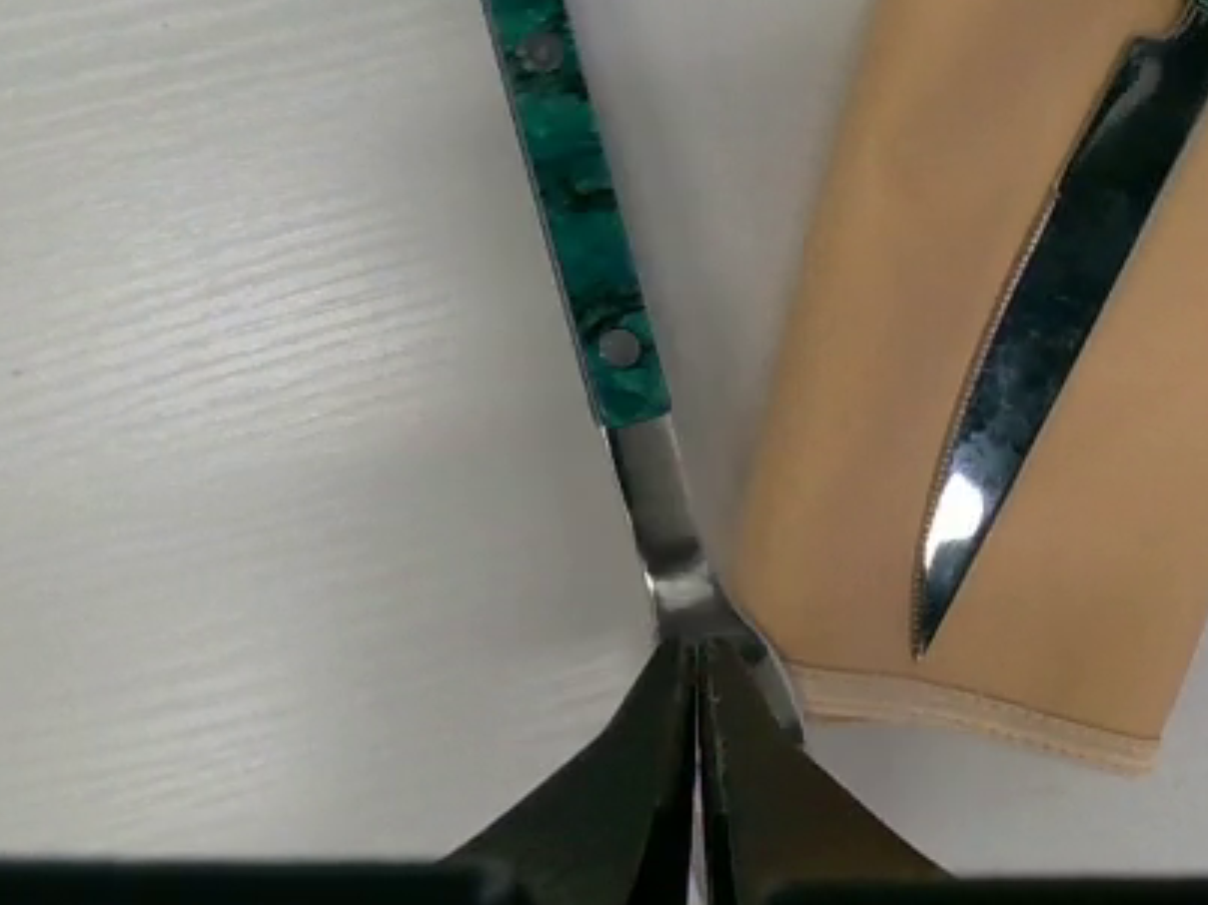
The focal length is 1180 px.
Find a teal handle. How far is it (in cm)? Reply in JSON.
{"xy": [583, 211], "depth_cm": 18.1}
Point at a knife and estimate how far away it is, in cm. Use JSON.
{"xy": [1164, 82], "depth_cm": 19.6}
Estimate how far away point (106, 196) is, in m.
0.180
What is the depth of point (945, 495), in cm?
20.4
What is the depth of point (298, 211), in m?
0.185
